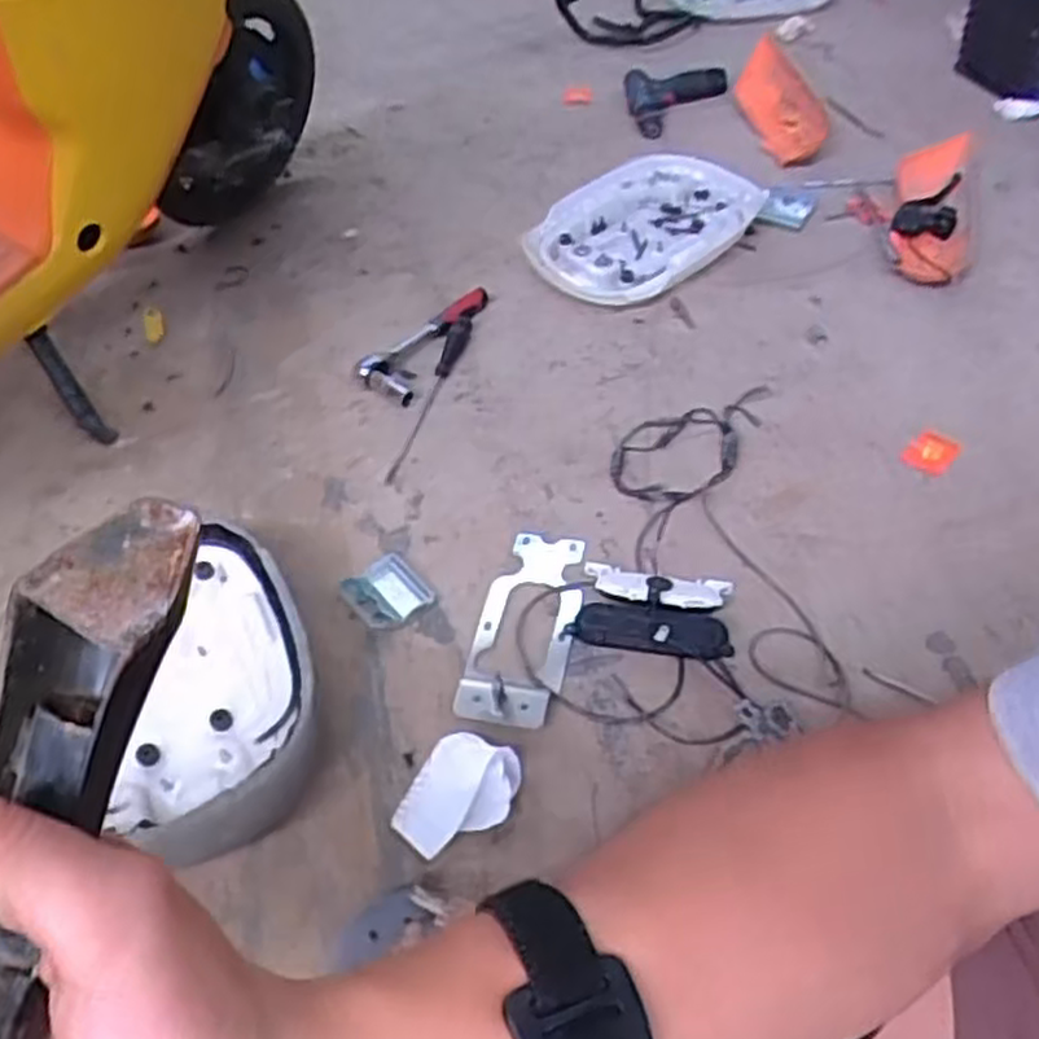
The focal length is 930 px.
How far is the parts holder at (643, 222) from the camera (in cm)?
149.5
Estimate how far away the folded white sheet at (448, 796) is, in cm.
85.7
